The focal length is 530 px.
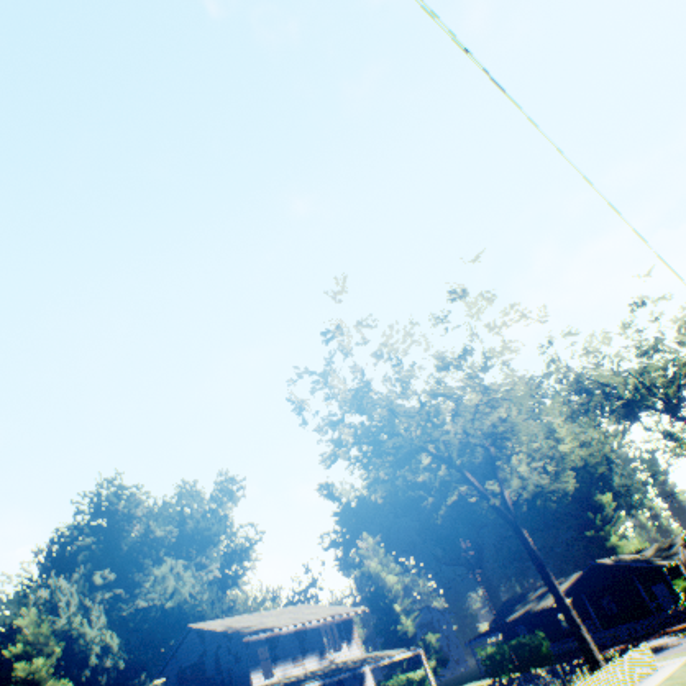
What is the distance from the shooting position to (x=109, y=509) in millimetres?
51836

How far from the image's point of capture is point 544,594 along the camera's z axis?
59137 mm

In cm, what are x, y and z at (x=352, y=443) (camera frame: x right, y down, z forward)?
(48, 748, 3609)

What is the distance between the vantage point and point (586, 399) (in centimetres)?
5790

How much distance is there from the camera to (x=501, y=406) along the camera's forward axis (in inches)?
1061

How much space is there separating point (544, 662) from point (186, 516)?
38404 millimetres

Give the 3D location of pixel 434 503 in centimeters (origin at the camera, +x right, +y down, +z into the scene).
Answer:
(1270, 2384, 7457)

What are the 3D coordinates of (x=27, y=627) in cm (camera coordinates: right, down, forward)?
(-2444, 2239, 3650)

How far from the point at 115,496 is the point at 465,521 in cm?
5144

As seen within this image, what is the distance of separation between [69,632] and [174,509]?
1606 cm

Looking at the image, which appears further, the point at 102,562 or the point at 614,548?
the point at 614,548

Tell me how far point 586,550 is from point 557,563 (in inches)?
231

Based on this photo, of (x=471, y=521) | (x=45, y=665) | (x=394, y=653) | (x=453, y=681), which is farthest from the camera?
(x=471, y=521)

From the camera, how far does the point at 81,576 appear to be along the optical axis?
4582 cm

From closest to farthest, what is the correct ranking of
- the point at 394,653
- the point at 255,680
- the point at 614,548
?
the point at 255,680 < the point at 394,653 < the point at 614,548

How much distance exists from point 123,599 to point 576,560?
199 ft

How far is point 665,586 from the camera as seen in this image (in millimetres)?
50608

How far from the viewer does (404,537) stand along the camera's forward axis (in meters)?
78.4

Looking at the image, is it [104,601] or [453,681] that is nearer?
[104,601]

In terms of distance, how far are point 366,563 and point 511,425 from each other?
37080 millimetres

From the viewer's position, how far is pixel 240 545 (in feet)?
160

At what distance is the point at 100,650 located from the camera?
134 ft

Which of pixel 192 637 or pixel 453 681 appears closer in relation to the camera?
pixel 192 637
